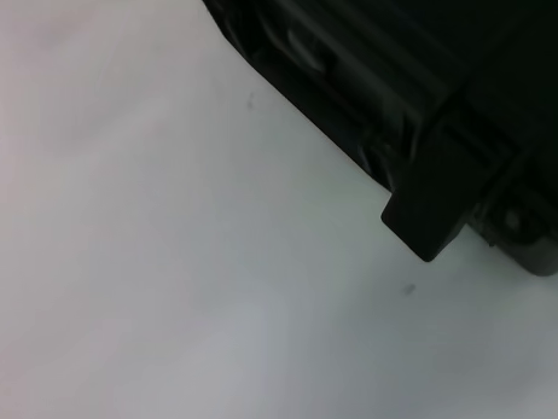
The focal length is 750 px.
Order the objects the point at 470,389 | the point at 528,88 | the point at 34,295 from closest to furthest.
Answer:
1. the point at 528,88
2. the point at 470,389
3. the point at 34,295

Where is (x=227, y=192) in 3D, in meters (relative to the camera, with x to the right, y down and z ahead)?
(-0.024, -0.008, 0.349)

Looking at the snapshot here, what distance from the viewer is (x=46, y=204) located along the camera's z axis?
366mm

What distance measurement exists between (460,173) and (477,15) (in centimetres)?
4.8

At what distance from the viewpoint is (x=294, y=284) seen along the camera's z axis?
1.087 feet

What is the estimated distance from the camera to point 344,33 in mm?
244

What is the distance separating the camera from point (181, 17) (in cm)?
37.7

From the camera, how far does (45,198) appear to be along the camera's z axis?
36.7 cm

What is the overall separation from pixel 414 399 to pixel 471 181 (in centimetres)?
13.0

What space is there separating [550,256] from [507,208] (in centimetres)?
4.4

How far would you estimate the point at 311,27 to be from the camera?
259 mm

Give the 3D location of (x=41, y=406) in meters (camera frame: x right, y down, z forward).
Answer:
(-0.107, 0.089, 0.345)

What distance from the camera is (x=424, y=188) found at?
23.2 centimetres

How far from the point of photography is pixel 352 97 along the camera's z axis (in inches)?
11.59

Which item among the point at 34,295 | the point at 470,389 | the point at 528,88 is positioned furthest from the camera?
the point at 34,295

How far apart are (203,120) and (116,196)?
5.5 centimetres

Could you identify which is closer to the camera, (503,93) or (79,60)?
(503,93)

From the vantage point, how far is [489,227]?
0.239m

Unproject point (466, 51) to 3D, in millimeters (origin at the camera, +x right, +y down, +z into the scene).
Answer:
(56, -47, 223)

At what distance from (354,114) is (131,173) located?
11.8cm

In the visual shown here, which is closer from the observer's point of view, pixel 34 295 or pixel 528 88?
pixel 528 88

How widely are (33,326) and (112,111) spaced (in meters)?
0.109
